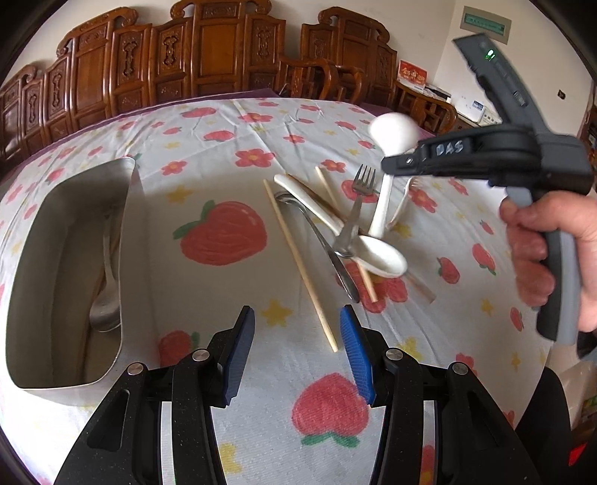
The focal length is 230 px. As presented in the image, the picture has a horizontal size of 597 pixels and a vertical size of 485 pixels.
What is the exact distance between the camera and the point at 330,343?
14.6 centimetres

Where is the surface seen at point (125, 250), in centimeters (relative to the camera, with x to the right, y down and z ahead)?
(-10.2, -0.2, 10.7)

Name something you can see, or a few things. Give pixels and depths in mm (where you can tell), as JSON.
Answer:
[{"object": "tablecloth", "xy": [223, 157], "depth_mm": 272}, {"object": "red card", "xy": [412, 76], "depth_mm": 1109}, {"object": "green-framed wall sign", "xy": [485, 24]}]

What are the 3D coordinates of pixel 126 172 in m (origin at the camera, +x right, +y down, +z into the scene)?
(-0.169, -0.080, 0.169)

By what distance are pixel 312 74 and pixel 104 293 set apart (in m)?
0.910

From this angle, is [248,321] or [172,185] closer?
[248,321]

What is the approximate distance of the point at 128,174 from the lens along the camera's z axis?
17.0cm

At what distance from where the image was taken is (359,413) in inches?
4.58

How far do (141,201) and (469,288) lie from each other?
34.2 centimetres

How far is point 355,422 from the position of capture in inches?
4.43

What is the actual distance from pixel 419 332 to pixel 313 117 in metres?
0.456

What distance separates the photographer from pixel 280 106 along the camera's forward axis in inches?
18.26

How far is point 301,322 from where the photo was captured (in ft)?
0.501

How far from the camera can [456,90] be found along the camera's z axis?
1105 millimetres

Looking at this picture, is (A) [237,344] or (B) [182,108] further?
(B) [182,108]

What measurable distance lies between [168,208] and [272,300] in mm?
143

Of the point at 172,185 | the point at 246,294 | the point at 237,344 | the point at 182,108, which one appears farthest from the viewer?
the point at 182,108

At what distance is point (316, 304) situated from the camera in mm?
161
